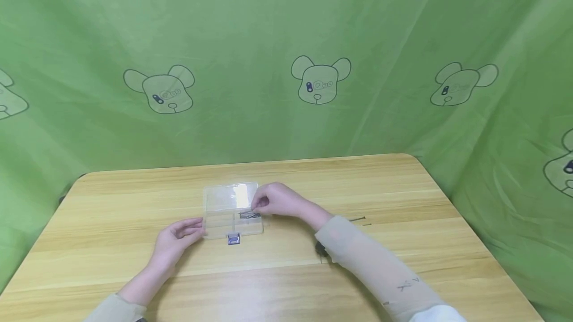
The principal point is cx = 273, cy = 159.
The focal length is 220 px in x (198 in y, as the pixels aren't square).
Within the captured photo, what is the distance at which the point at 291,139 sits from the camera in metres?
0.587

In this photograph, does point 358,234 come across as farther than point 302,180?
No

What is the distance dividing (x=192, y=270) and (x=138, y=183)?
0.296 meters

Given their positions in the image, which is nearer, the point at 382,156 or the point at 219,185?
the point at 219,185

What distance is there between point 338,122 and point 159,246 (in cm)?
50.5

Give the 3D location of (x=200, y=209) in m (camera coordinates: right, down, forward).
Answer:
(-0.181, 0.139, 0.540)

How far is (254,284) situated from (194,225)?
191 millimetres

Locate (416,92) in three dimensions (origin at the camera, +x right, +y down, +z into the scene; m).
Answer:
(0.335, -0.174, 0.506)

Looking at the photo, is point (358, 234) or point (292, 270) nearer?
point (358, 234)

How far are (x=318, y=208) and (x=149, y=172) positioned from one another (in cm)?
46.9

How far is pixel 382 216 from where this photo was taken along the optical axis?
532 mm

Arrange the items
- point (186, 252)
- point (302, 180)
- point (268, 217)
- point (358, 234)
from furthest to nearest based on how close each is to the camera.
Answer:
point (302, 180) > point (268, 217) > point (186, 252) > point (358, 234)

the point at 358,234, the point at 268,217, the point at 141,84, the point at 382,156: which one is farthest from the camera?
the point at 382,156

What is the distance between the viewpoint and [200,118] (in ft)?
1.661

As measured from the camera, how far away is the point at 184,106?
47.2 cm

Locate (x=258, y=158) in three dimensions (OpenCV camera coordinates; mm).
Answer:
(-43, -5, 649)

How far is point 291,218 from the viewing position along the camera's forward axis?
1.724 feet

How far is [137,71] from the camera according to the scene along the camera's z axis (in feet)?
1.276

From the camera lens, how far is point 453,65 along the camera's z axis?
0.452 metres

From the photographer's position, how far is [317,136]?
0.592m

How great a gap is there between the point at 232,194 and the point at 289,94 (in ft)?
1.002

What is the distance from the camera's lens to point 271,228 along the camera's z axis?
0.512 meters

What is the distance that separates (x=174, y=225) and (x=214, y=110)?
0.293 meters
